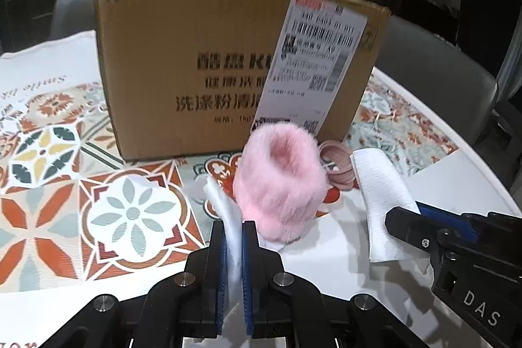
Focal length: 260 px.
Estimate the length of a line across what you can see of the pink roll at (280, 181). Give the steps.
Actual span ≈ 6.0 cm
Endpoints: (239, 161), (322, 202)
Apparent span = √((322 - 239)² + (202 - 161)²) = 93 px
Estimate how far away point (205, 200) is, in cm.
20.3
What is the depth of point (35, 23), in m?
2.16
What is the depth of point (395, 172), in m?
0.15
